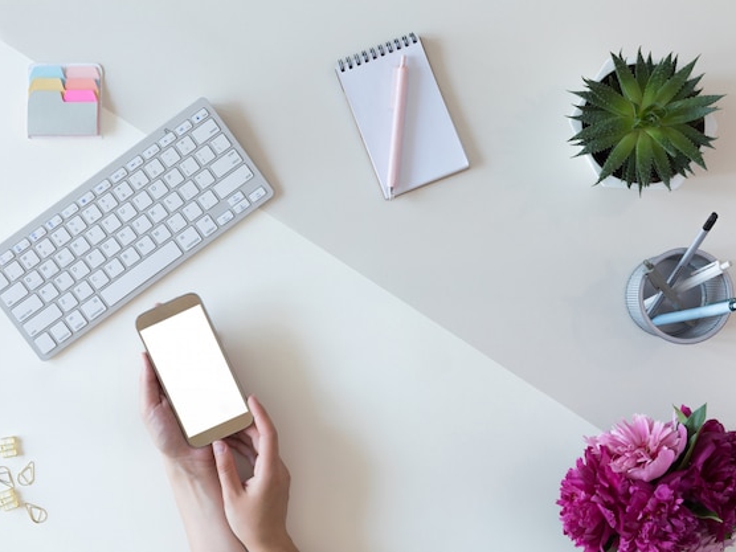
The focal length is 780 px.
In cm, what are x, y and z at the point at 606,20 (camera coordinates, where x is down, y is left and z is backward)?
(-32, -30, -96)

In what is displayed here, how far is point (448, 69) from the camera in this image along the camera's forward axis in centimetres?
96

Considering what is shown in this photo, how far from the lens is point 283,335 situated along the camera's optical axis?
94 centimetres

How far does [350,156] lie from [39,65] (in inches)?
15.1

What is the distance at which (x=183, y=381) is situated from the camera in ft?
2.96

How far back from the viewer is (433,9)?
96 cm

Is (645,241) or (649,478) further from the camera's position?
(645,241)

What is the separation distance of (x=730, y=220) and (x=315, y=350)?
532 millimetres

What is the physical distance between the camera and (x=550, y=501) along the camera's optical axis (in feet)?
3.08

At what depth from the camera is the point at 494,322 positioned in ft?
3.08

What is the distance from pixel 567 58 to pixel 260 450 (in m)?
0.60

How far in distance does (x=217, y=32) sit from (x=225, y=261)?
28 centimetres

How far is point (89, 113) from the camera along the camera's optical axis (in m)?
0.93

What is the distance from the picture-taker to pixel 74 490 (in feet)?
3.00

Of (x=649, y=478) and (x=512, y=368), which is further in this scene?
(x=512, y=368)

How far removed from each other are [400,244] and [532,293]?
0.56 feet

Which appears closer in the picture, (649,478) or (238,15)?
(649,478)

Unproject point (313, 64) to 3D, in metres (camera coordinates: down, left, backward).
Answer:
(-0.26, 0.07, -0.95)

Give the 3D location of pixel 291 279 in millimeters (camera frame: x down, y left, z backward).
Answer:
(5, 92, -939)

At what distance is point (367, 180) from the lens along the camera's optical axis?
37.2 inches

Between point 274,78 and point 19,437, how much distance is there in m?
0.52
